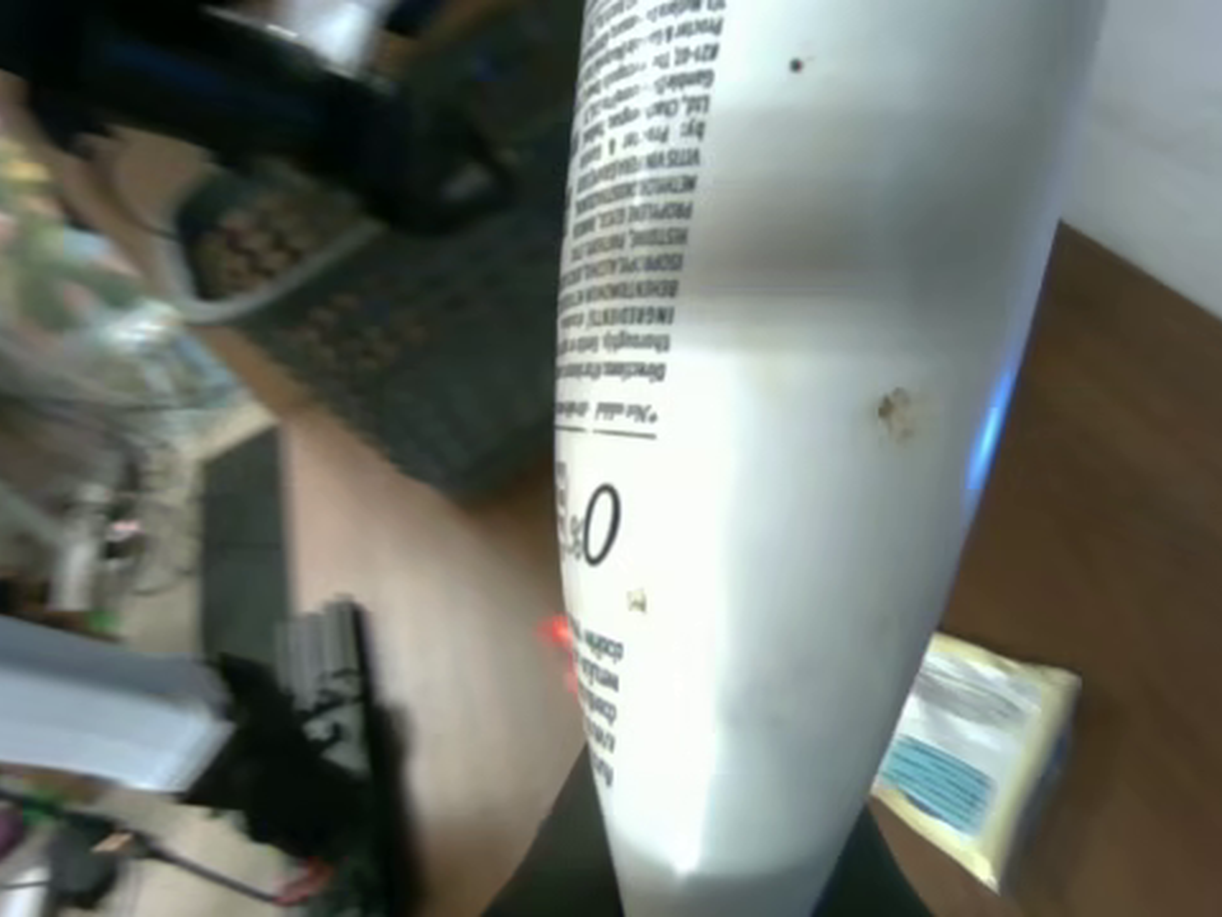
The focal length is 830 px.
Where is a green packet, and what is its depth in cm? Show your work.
Location: (978, 742)
Endpoints: (937, 844), (1013, 661)
Size in pixels = sqrt((1013 - 937)**2 + (844 - 661)**2) = 198 px
True size ~ 11.8 cm
Distance from the camera = focal length * true size / size in pixels = 830 * 11.8 / 198 = 49.5 cm
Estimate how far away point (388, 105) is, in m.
0.391
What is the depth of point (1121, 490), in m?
0.590
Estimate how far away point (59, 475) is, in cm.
224.8
